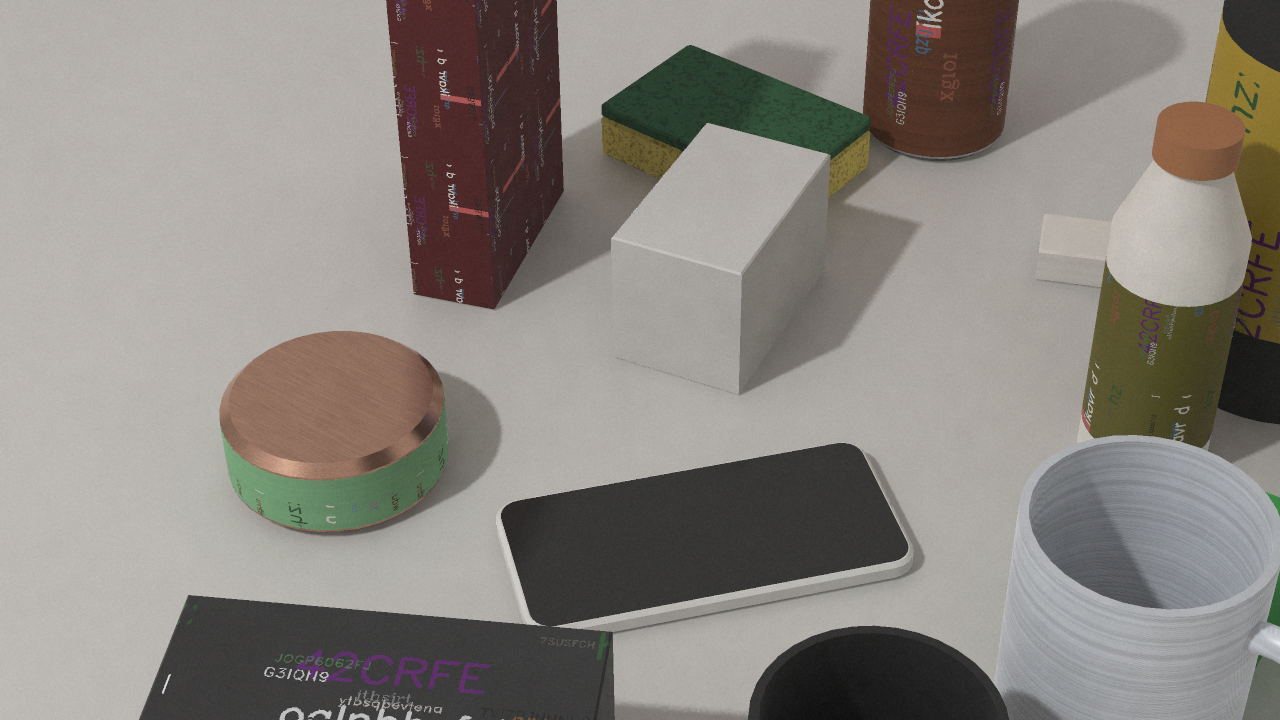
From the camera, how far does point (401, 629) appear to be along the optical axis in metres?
0.681

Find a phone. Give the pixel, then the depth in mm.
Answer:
(702,540), 802 mm

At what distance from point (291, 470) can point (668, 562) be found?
142 mm

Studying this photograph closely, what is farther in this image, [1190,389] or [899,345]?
[899,345]

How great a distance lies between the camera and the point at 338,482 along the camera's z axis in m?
0.798

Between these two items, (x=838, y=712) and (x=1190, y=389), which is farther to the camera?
(x=1190, y=389)

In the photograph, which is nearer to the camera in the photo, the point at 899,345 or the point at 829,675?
the point at 829,675

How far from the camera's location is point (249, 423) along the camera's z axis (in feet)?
2.670

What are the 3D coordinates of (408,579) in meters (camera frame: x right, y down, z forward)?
(-0.085, 0.080, 0.800)

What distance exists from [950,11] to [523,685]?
16.41 inches

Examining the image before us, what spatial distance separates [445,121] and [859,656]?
31.6 cm

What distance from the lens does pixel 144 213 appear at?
97.8 cm

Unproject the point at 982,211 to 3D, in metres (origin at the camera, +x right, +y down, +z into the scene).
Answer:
(0.153, -0.066, 0.974)

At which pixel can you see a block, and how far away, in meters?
(1073, 250), 0.923 meters

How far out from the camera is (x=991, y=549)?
80.9cm

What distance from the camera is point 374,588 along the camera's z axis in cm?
79.6

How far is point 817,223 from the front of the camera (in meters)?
0.911

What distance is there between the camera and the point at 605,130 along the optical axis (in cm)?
99.9

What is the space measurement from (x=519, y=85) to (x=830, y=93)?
0.682 ft
